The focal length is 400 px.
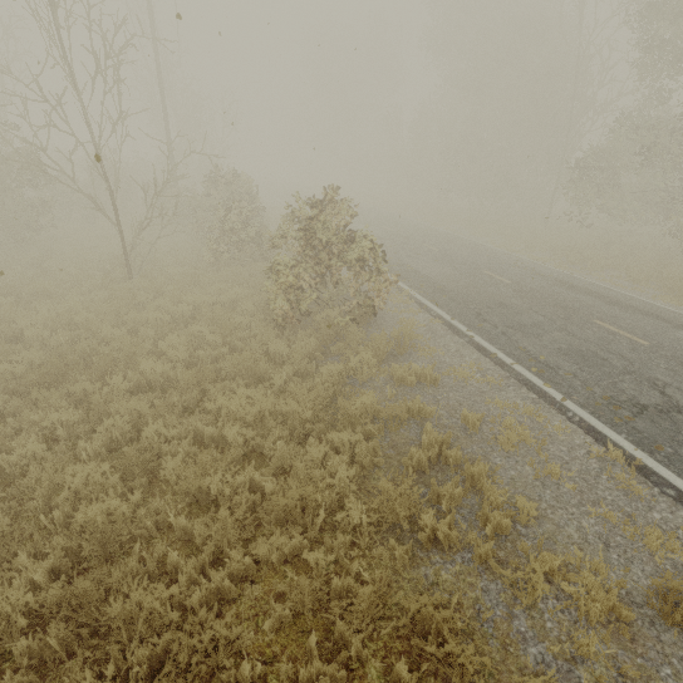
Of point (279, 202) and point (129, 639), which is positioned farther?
point (279, 202)

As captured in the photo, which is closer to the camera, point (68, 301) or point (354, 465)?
point (354, 465)

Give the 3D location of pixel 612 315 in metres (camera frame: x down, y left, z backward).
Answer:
(-0.73, -7.49, -10.86)

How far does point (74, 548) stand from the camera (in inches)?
174

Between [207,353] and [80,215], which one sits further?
[80,215]

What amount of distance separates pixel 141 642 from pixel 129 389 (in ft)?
14.8

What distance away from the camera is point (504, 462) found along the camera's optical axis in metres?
5.92

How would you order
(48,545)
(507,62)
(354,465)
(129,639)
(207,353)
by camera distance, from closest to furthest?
(129,639)
(48,545)
(354,465)
(207,353)
(507,62)

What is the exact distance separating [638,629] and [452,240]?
60.8 feet

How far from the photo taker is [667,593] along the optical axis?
420 cm

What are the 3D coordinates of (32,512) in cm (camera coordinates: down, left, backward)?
(212, 384, -520)

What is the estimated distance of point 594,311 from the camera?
11.1 m

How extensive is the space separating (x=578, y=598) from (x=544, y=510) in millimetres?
1144

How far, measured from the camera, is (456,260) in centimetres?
1613

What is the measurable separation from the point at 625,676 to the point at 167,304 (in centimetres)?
1074

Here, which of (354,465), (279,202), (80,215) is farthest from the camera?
(279,202)

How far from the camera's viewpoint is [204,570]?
14.7ft

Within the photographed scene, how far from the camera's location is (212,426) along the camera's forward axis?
6.55 metres

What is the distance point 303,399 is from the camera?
263 inches

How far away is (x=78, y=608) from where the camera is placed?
3.93 metres

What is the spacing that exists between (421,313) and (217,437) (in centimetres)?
685
